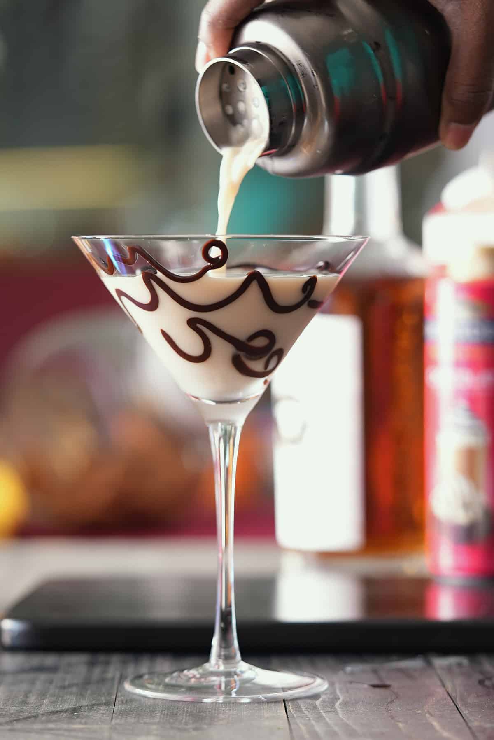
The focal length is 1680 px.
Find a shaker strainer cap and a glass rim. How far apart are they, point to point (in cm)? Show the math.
Shaker strainer cap: pixel (247, 100), depth ≈ 68.3 cm
Glass rim: pixel (226, 236), depth ≈ 63.2 cm
Difference in the image plane ≈ 6.0 cm
Depth difference = 68.3 - 63.2 = 5.1 cm
Straight-line distance = sqrt(difference in the image plane^2 + depth difference^2) = sqrt(6.0^2 + 5.1^2) = 7.9 cm
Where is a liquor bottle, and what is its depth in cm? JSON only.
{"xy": [358, 391], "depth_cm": 85.2}
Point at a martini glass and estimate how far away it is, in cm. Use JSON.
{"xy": [222, 384], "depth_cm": 66.8}
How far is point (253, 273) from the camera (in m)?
0.642
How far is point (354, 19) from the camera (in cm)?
67.2
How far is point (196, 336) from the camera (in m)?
0.657
